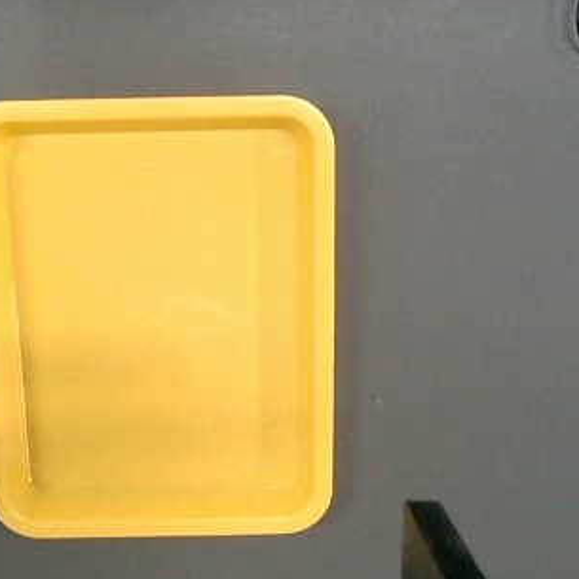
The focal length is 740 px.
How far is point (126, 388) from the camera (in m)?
0.58
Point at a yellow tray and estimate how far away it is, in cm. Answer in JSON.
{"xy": [150, 314], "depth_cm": 56.8}
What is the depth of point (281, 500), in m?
0.59
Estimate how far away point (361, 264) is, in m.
0.56
